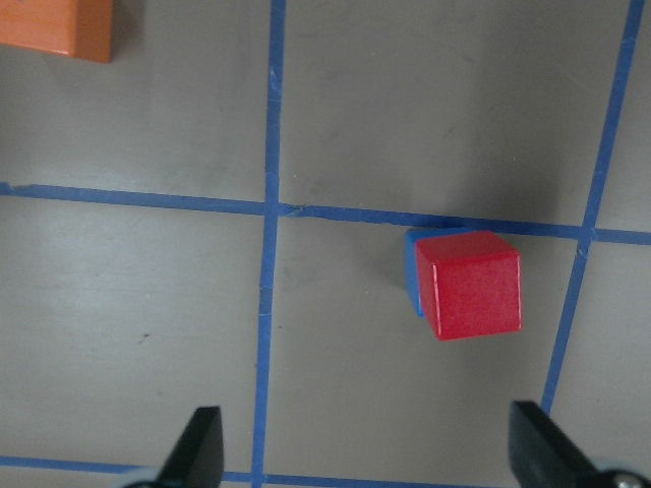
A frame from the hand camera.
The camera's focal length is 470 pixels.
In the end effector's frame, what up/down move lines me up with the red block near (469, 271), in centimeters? Up 3.4cm
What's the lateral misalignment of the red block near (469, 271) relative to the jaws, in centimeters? Right 6.6cm
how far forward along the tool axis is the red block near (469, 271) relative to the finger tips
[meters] 0.104m
